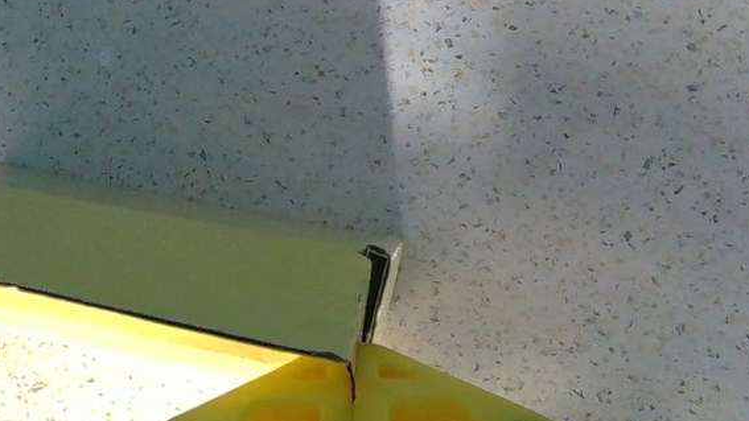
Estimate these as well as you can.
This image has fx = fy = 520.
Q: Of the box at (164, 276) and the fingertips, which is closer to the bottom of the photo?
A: The fingertips.
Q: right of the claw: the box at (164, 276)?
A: No.
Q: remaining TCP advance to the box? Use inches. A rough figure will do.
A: 1 in.
